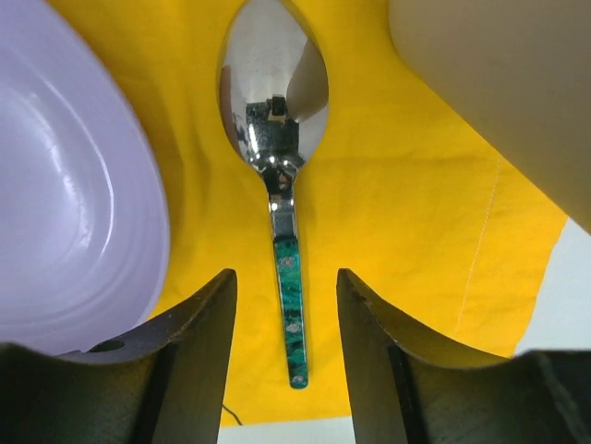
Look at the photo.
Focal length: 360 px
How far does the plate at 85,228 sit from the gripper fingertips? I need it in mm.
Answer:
96 mm.
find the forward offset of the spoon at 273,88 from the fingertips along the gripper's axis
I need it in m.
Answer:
0.051 m.
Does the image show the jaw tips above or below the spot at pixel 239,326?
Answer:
Above.
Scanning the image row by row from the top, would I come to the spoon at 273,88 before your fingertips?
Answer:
Yes.
